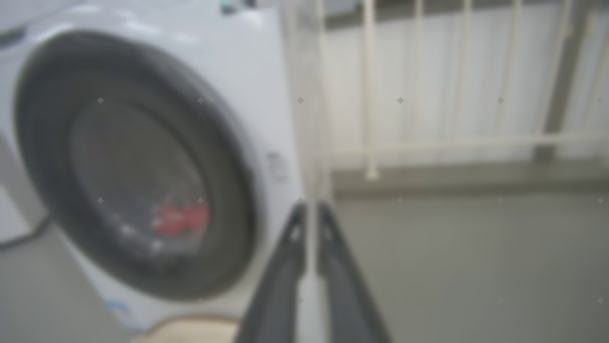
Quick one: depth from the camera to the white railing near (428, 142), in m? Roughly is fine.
~1.16 meters
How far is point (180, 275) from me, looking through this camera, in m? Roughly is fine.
~0.45 meters
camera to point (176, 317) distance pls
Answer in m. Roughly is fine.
~0.53 meters
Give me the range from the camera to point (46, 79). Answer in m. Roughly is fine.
~0.32 meters
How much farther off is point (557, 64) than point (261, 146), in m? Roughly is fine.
~0.63 meters
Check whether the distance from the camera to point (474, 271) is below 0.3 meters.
No
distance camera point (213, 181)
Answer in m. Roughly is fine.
~0.33 meters
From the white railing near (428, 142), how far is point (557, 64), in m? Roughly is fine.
~0.63 meters
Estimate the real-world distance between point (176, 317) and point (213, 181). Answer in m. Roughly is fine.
~0.40 meters
